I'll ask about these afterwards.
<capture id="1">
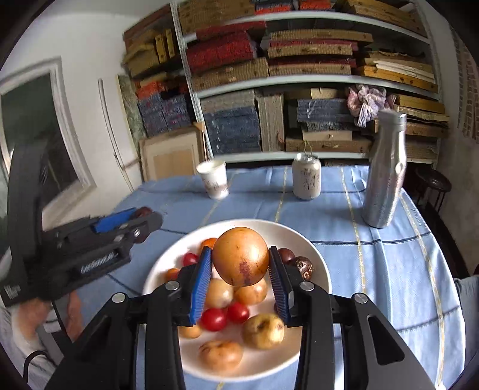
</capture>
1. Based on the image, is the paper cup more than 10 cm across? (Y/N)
N.
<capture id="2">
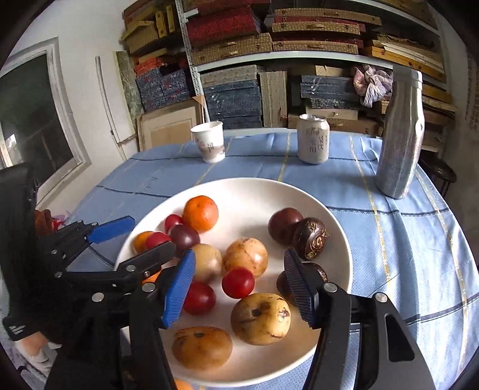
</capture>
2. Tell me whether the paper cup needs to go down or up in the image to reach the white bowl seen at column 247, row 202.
Down.
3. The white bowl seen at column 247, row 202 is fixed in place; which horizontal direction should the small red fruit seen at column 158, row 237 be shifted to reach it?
Right.
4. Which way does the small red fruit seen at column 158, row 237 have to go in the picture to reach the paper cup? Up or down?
Up.
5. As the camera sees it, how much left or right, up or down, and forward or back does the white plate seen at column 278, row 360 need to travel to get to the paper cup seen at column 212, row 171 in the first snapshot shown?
Left 10.4 cm, up 23.2 cm, forward 29.1 cm.
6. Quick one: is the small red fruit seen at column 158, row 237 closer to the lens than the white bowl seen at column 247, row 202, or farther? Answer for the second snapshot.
Closer.
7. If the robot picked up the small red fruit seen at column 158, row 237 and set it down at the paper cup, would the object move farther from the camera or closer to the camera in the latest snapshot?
Farther.
